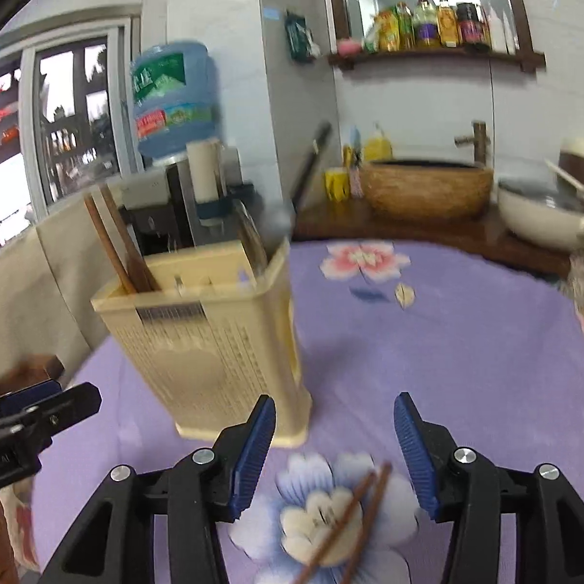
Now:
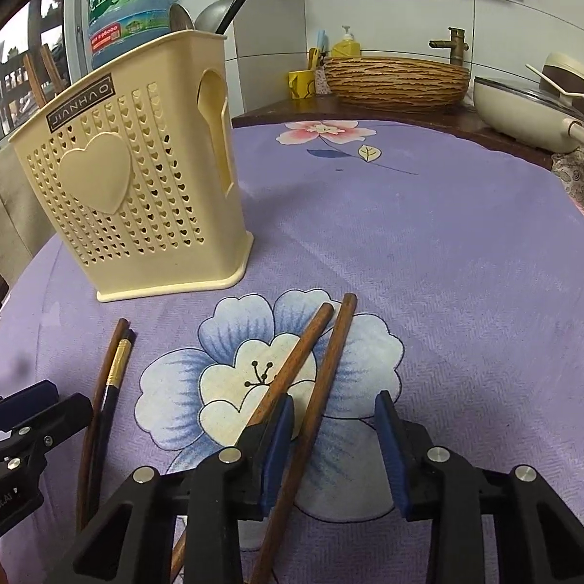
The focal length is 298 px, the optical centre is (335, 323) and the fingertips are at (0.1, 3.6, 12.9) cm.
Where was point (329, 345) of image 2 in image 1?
[372, 500]
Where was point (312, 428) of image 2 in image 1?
[359, 552]
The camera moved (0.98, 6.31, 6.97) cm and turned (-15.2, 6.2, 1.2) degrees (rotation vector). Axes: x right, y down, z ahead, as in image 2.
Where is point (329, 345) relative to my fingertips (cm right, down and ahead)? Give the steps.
In image 1: (372, 500)
Lens distortion: too large to triangulate
Depth by eye ≈ 14.6 cm
Right of the camera = (x - centre x) × depth / focal length = (329 - 335) × 14.6 / 298 = -0.3 cm
Down from the camera = (y - centre y) × depth / focal length = (345 - 323) × 14.6 / 298 = 1.1 cm
Offset = (right, down, depth) - fingertips = (-0.3, 1.1, 14.6) - (0.1, 3.6, 12.9) = (-0.4, -2.5, 1.7) cm
If I closed now, would that point be between the fingertips? no
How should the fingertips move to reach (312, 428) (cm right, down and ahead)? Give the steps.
In image 1: (359, 552)
Lens distortion: too large to triangulate
Depth by eye ≈ 12.1 cm
Right of the camera ≈ -1.0 cm
Down from the camera ≈ 4.5 cm
Offset = (right, down, depth) - fingertips = (-1.0, 4.5, 12.1) - (0.1, 3.6, 12.9) = (-1.1, 0.9, -0.8) cm
If I closed now, would that point be between the fingertips? yes
